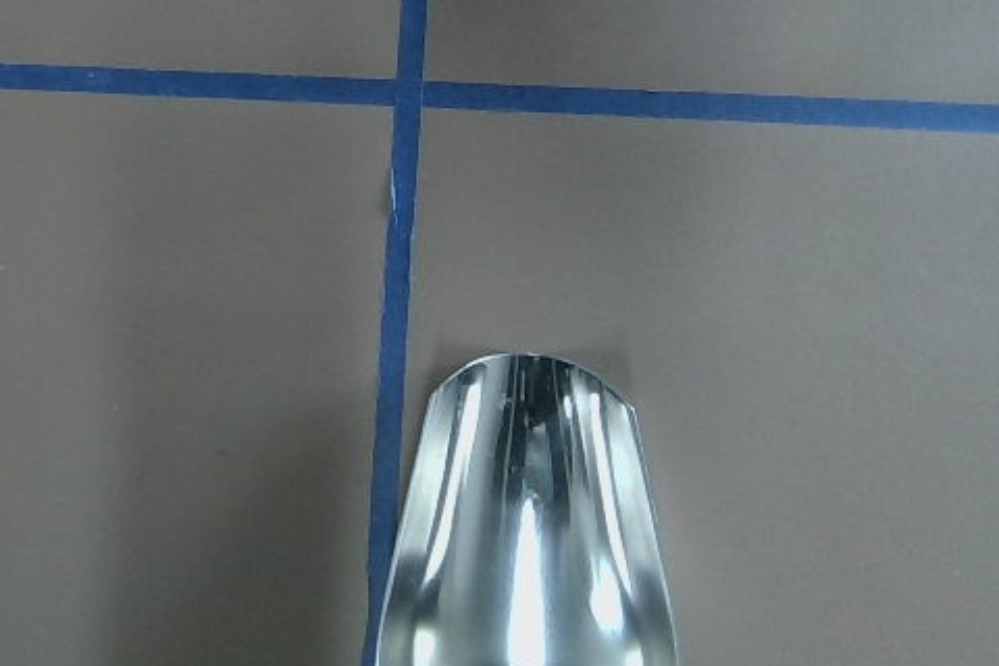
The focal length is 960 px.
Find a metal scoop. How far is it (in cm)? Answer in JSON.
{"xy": [533, 529], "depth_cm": 32.6}
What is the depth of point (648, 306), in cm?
34.7
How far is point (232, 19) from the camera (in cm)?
36.5
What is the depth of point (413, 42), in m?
0.358
